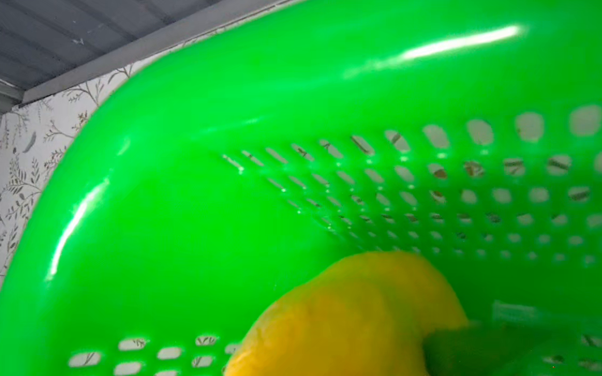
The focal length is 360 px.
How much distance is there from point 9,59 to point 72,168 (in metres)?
0.419

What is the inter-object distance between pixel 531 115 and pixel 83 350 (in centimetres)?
12.0

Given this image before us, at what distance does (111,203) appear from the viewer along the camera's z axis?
9.4 cm

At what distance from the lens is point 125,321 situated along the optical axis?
11.0 cm

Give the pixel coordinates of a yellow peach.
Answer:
[348,355]

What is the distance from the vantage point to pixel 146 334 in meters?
0.115

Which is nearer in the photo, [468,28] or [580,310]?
[468,28]

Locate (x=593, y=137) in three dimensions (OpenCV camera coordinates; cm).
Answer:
(4.7, -0.8, 5.2)

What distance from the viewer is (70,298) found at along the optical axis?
100mm

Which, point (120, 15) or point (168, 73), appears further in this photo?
point (120, 15)

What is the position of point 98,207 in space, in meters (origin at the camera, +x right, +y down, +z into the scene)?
(-0.046, 0.005, 0.094)

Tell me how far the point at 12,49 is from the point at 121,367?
0.400m

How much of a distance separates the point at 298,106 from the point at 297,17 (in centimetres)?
1.4

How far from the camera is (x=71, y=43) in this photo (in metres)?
0.369

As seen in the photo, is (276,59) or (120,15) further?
(120,15)

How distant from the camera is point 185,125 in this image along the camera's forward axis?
0.271 ft

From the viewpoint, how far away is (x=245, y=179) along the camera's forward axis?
95 mm

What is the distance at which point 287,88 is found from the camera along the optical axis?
67mm
